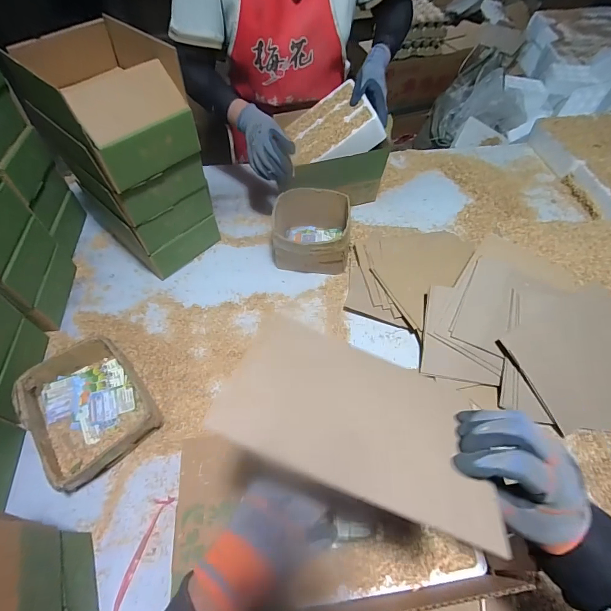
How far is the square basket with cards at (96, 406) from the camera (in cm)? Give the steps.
Edges: (37, 451), (144, 384)
True span: about 23.5 cm
Span in pixels = sqrt((144 - 37)^2 + (451 - 384)^2) = 126 px
Focal length: about 360 px
Depth = focal length * true span / span in pixels = 360 * 23.5 / 126 = 67.1 cm
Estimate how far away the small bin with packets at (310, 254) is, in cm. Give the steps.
Edges: (310, 188), (310, 272)
True span: about 20.7 cm
Span in pixels = 272 - 188 = 84 px
Depth = focal length * true span / span in pixels = 360 * 20.7 / 84 = 88.7 cm
